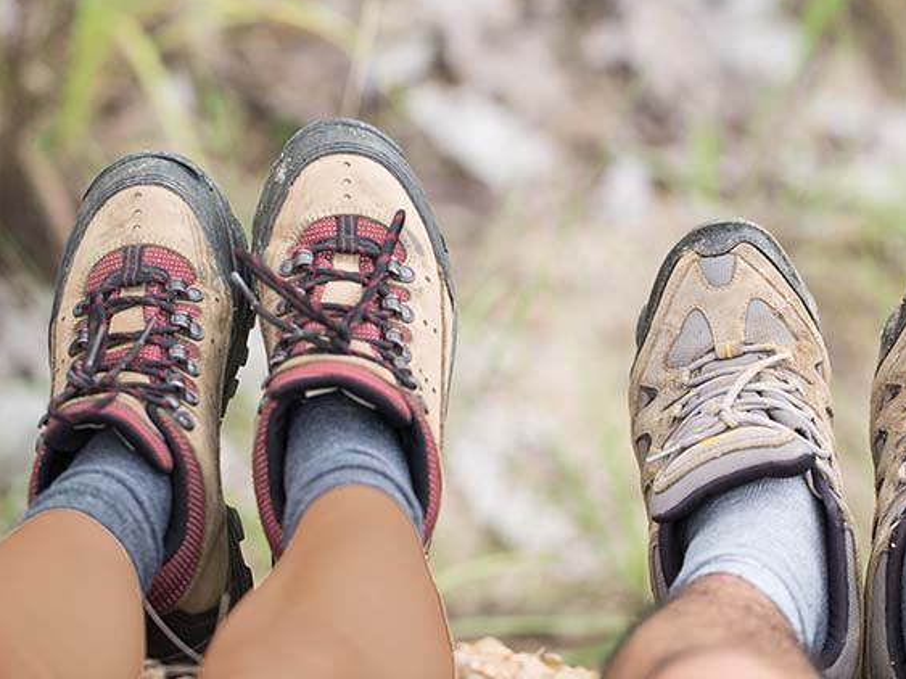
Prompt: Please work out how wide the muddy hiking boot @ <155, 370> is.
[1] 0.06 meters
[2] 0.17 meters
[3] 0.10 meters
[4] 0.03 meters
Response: [3] 0.10 meters

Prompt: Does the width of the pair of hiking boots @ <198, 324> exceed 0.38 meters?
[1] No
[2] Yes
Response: [1] No

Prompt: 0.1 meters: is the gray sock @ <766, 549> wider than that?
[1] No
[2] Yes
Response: [1] No

